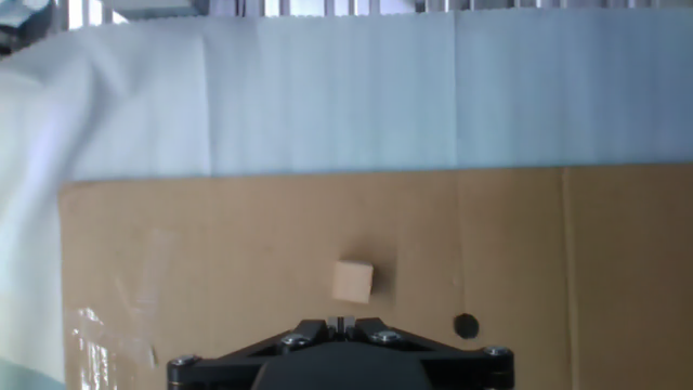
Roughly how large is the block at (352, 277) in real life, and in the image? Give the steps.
Physical size: about 3.2 cm
Edges: (350, 302), (354, 261)
Size in the image = sqrt((354 - 350)^2 + (302 - 261)^2) = 41 px
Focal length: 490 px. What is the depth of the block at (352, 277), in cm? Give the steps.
Depth = focal length * physical size / size in the image = 490 * 3.2 / 41 = 38.2 cm
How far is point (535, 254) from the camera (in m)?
0.413
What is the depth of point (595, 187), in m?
0.413
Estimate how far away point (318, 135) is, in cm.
42.6
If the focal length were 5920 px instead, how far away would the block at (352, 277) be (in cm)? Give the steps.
Depth = focal length * physical size / size in the image = 5920 * 3.2 / 41 = 462.0 cm
